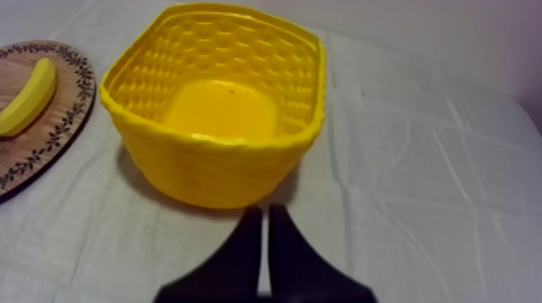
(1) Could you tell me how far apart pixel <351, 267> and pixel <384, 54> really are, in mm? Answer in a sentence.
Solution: The distance separating pixel <351, 267> and pixel <384, 54> is roughly 462 mm.
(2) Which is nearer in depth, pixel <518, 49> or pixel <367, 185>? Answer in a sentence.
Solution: Comparing how far pixel <518, 49> and pixel <367, 185> are from the camera, the nearer is pixel <367, 185>.
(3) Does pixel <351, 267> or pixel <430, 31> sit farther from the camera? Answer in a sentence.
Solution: Of pixel <351, 267> and pixel <430, 31>, the one with the larger depth is pixel <430, 31>.
